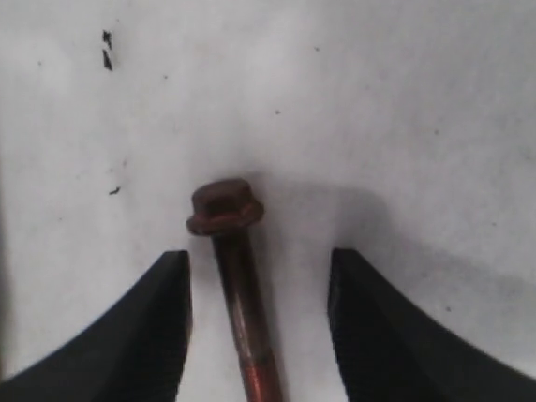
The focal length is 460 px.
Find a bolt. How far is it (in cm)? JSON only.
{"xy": [226, 204], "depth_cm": 12.7}
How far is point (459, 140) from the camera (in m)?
0.124
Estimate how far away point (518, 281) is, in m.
0.126
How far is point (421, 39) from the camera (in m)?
0.123
